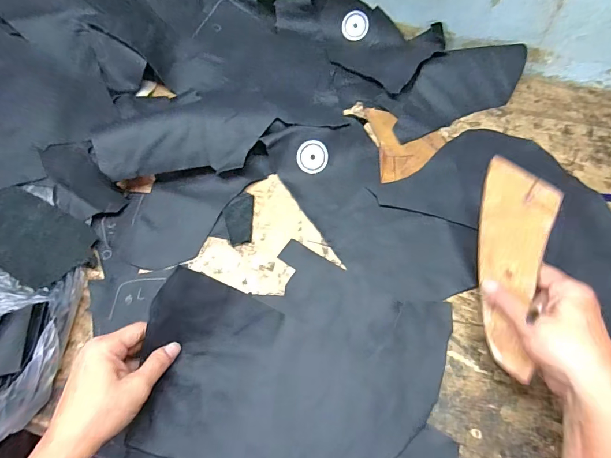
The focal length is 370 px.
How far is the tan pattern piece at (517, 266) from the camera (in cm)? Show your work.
Opposite edges: (525, 170), (495, 362)
True span ≈ 17.2 cm
Apparent span = √((525 - 495)² + (362 - 170)²) = 194 px
Distance from the camera = focal length · true span / apparent span = 370 · 17.2 / 194 = 32.8 cm
